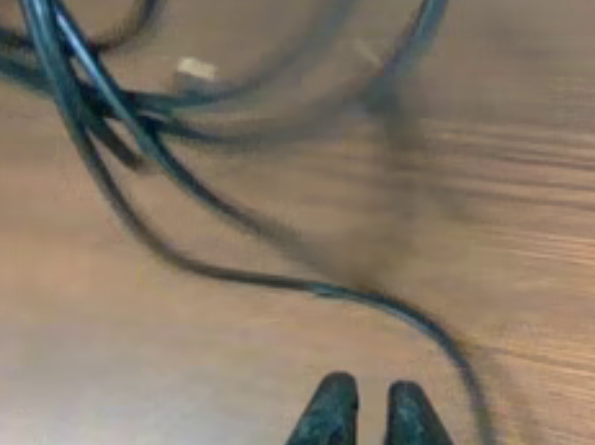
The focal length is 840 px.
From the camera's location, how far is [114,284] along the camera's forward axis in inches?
19.58

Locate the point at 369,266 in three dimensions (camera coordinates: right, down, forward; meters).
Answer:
(0.036, 0.021, 0.414)

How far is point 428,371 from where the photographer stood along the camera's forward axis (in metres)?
0.38

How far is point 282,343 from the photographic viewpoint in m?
0.43

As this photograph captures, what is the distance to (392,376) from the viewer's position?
390 millimetres

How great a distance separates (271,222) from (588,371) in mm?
183

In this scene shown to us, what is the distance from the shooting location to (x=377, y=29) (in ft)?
1.50

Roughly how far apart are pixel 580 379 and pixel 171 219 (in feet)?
0.81

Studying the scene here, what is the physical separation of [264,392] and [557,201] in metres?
0.17

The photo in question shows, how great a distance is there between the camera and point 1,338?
1.746ft

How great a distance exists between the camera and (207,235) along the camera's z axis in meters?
0.47

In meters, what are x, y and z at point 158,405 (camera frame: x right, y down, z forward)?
(-0.071, 0.093, 0.456)

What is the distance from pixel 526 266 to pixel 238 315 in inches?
6.08

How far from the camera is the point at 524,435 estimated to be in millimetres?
352

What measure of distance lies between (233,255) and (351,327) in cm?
8.5

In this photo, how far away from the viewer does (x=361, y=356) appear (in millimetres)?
403

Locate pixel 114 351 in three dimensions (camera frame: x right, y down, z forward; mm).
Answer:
(-99, 69, 482)

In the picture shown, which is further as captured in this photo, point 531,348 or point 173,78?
point 173,78

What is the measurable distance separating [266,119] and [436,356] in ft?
0.56
